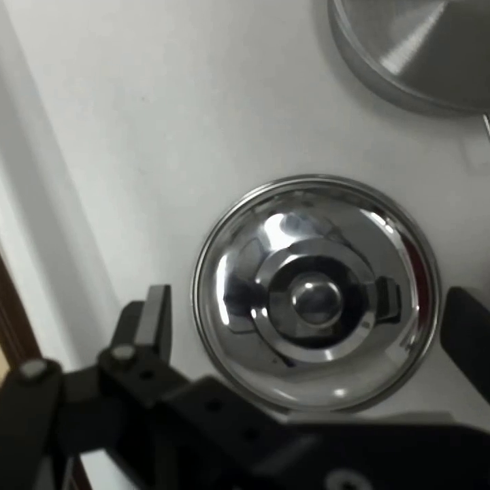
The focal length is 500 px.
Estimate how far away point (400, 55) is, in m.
0.185
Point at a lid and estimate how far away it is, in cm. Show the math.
Location: (317, 281)
Edges: (316, 175), (316, 410)
Span in the image = 410 − 175 = 235 px
Physical span ≈ 9.1 cm
Distance = focal length × physical span / span in the image = 500 × 9.1 / 235 = 19.4 cm
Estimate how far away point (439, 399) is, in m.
0.191
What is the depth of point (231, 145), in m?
0.198
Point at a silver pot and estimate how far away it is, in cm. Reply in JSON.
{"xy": [465, 56], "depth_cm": 18.3}
